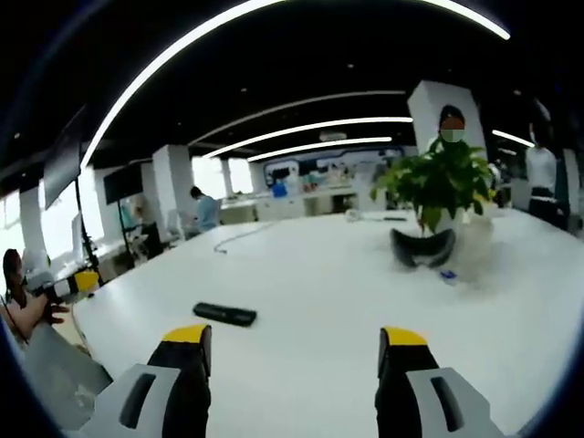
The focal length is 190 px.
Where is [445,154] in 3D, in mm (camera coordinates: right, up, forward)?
(377, 196, 334)

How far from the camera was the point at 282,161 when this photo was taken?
5317mm

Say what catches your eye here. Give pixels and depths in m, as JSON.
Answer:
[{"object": "remote", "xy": [224, 315], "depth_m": 0.326}, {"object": "white table", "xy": [328, 274], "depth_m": 0.455}]

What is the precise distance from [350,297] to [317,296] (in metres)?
0.069

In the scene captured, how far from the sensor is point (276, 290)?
1.372 feet

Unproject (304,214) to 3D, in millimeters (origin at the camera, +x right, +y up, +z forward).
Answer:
(170, 275, 2779)

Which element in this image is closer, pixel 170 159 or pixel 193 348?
pixel 193 348

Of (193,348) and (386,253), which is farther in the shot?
(386,253)

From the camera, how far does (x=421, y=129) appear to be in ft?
7.687

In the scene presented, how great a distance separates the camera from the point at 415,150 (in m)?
4.466

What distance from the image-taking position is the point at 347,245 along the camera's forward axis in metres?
0.625

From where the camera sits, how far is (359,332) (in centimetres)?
25.5

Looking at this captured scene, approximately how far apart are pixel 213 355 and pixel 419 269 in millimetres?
458

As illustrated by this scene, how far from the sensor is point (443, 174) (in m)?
0.326

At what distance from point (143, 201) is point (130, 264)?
0.941m

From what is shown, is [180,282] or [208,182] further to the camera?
[208,182]

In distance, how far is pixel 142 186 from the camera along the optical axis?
1499 millimetres

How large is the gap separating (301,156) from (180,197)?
3.456 meters
